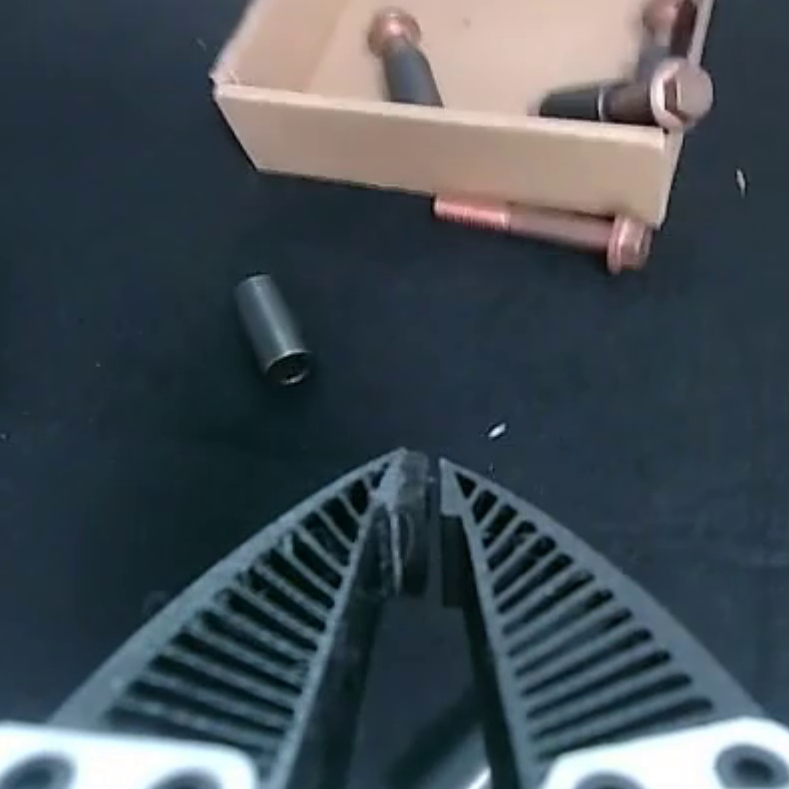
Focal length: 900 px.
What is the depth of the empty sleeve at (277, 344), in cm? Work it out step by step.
True size ≈ 3.6 cm
Edge pixels: (247, 280), (295, 383)
Size in the image = √((295 − 247)² + (383 − 280)²) = 114 px
Distance = focal length × true size / size in the image = 900 × 3.6 / 114 = 28.4 cm
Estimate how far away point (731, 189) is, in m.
0.302
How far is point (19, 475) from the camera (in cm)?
27.8
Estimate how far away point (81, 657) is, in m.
0.246
